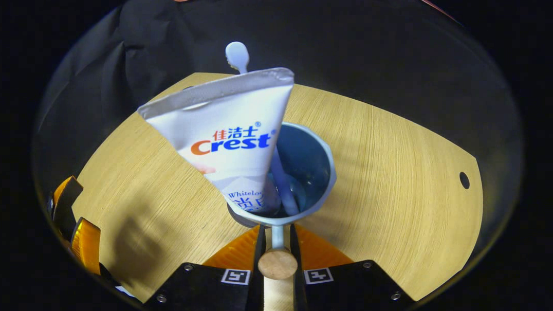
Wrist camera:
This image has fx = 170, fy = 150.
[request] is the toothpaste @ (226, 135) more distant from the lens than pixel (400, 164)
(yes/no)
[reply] No.
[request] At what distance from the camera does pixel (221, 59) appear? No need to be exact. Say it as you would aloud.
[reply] Forty-five centimetres.
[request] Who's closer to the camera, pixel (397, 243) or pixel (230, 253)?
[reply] Pixel (230, 253).
